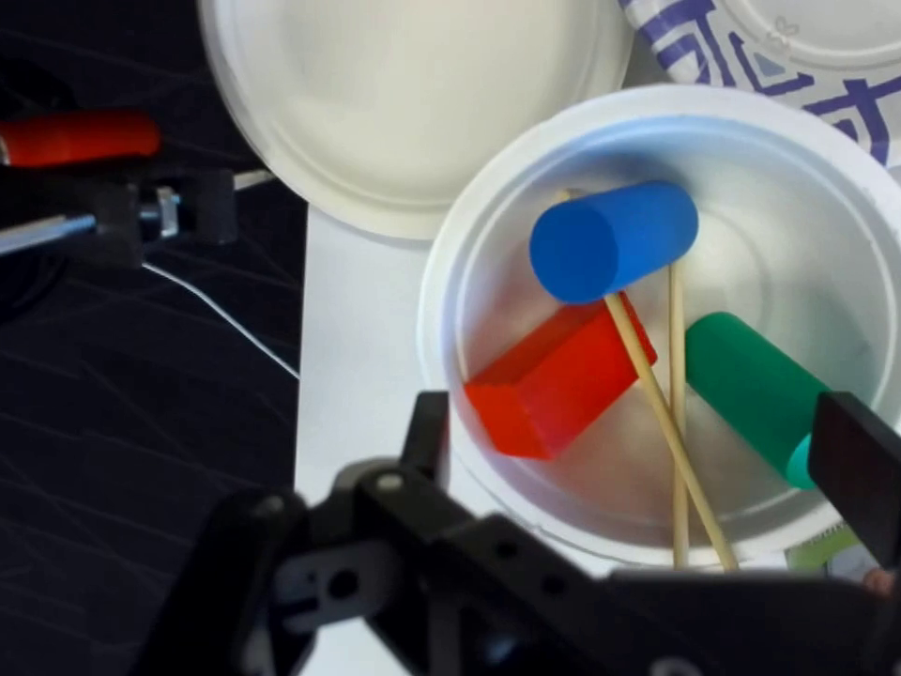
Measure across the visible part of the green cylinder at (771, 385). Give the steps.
True size ≈ 2.8 cm
Opposite edges: (732, 428), (794, 362)
Size in the image = √((794 - 732)² + (428 - 362)²) = 91 px
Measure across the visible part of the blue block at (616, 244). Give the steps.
True size ≈ 2.7 cm
Opposite edges: (599, 193), (629, 284)
Size in the image = √((629 - 599)² + (284 - 193)²) = 96 px
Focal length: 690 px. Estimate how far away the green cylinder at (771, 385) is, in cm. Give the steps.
Distance from the camera = focal length × true size / size in the image = 690 × 2.8 / 91 = 21.2 cm
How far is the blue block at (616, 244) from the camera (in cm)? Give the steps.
Distance from the camera = focal length × true size / size in the image = 690 × 2.7 / 96 = 19.4 cm
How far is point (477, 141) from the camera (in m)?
0.254
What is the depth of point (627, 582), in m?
0.091
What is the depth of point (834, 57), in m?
0.224
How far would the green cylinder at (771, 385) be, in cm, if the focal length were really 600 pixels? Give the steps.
Distance from the camera = focal length × true size / size in the image = 600 × 2.8 / 91 = 18.5 cm
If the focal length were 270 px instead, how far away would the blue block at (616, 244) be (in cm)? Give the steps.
Distance from the camera = focal length × true size / size in the image = 270 × 2.7 / 96 = 7.6 cm
